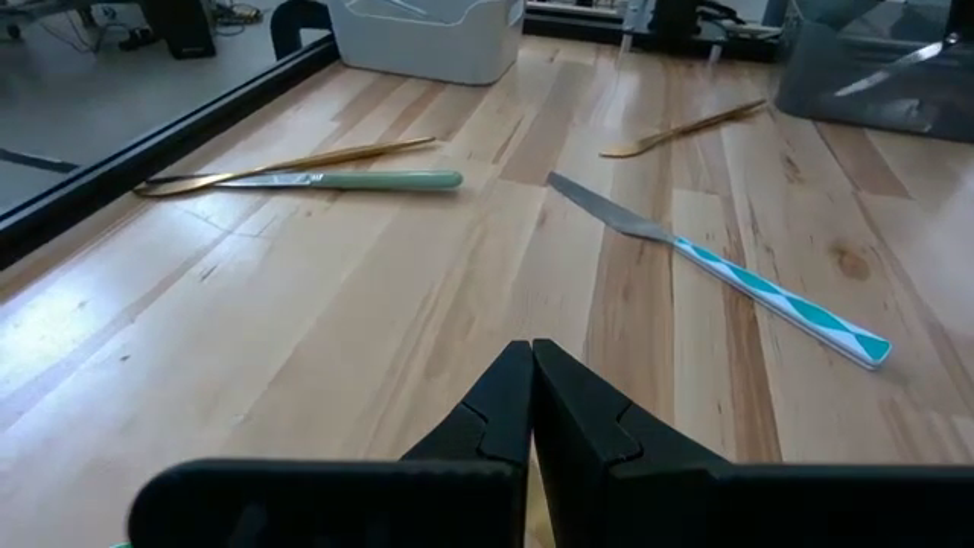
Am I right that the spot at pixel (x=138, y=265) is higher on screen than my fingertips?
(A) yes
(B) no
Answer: (A)
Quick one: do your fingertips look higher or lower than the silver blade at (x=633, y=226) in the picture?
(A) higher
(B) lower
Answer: (B)
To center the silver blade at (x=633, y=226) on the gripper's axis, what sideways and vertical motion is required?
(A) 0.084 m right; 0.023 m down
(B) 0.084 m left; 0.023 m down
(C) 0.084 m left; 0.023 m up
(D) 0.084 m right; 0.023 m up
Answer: (A)
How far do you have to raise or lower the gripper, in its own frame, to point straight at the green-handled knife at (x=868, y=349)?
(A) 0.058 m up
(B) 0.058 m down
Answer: (B)
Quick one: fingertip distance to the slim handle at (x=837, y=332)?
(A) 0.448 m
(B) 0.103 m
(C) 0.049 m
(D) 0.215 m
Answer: (D)
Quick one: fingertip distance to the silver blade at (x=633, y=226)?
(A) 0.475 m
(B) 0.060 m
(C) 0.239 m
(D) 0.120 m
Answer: (C)
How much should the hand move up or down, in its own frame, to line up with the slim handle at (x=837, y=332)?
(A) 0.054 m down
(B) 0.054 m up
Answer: (A)
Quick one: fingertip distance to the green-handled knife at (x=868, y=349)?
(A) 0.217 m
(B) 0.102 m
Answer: (A)
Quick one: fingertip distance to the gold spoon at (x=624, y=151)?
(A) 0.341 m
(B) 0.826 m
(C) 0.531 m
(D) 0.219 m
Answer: (A)
